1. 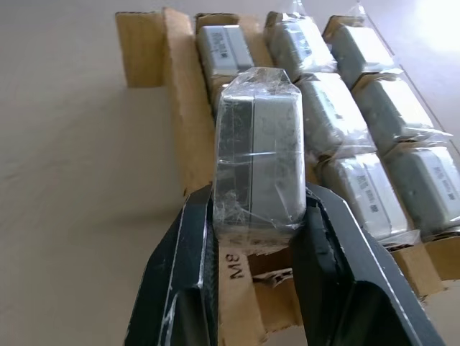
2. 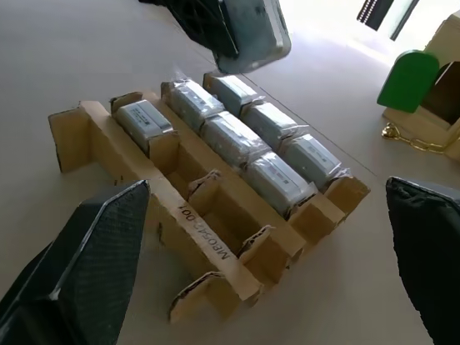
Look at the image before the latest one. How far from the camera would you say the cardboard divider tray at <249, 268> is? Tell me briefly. Depth: 4.7 inches.
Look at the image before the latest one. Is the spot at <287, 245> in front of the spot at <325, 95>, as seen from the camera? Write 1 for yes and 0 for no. 1
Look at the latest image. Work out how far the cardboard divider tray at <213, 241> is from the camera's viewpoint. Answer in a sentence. It's 7.8 inches away.
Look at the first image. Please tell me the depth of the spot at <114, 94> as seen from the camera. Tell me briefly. Estimated at 7.8 inches.
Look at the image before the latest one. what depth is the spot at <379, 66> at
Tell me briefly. Estimated at 6.6 inches.
